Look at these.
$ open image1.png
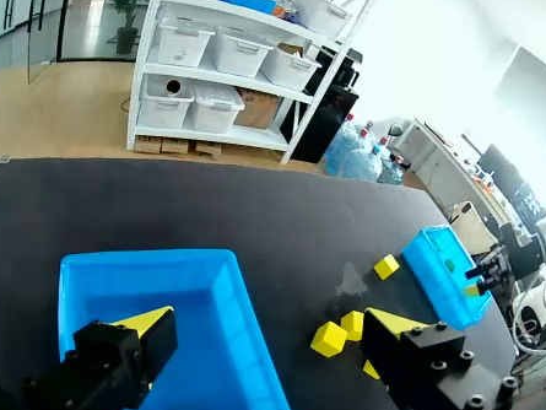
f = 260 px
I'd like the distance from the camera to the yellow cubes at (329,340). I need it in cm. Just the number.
26.5
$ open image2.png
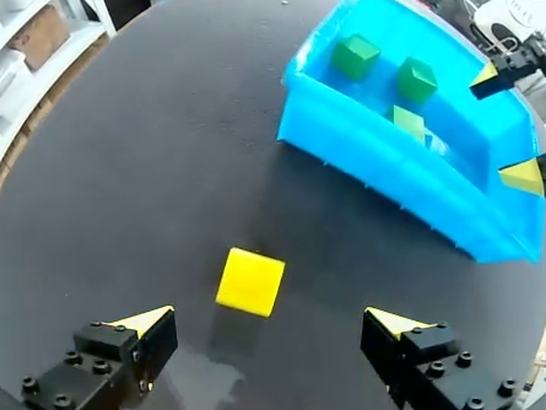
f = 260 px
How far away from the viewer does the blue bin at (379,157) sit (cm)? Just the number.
14.3
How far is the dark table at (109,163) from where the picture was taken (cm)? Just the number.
16.7
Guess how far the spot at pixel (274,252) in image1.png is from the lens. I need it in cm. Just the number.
36.3
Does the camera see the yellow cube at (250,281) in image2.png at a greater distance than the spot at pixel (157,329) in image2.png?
yes
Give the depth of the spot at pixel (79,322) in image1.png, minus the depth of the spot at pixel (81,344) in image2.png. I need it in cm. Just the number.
12.2
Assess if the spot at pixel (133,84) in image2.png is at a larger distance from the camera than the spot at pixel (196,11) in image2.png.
no
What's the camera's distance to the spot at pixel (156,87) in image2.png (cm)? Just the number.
18.8
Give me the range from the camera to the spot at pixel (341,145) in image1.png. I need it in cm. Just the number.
195.6
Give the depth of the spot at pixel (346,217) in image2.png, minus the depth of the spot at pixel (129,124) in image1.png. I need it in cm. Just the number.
-111.9
